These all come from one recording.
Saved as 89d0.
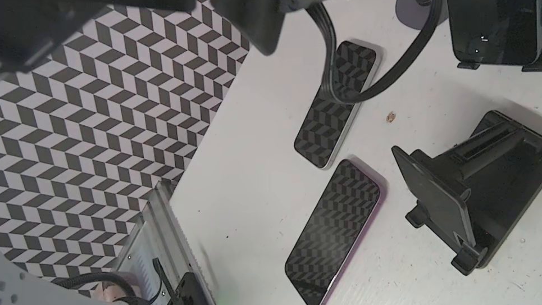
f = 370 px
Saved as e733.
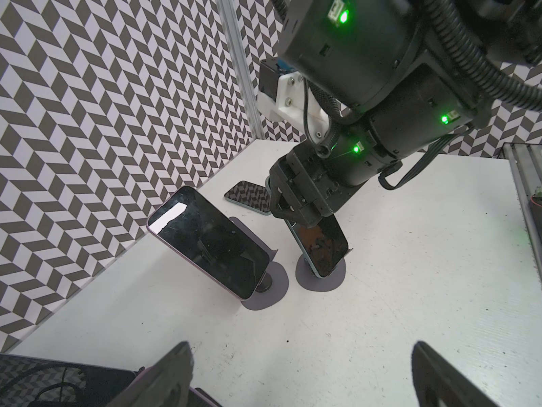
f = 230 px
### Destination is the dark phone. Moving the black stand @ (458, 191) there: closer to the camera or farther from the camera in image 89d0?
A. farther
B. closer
A

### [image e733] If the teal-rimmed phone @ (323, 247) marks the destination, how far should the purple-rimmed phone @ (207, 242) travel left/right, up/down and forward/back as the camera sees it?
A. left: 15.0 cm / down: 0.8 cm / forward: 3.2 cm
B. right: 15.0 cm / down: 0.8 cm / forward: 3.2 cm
B

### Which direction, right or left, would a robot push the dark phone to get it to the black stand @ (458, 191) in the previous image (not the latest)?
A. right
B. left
A

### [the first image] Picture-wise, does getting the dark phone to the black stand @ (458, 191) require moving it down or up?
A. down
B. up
B

